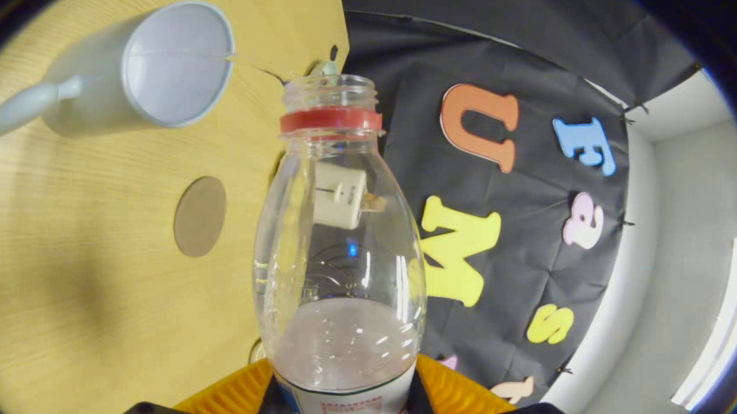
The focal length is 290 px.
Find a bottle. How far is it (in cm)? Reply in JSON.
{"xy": [338, 249], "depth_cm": 8.5}
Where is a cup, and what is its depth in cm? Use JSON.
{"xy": [141, 75], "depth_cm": 10.5}
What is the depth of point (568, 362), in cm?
102.3
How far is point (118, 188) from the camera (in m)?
0.19
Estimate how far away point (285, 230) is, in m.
0.09
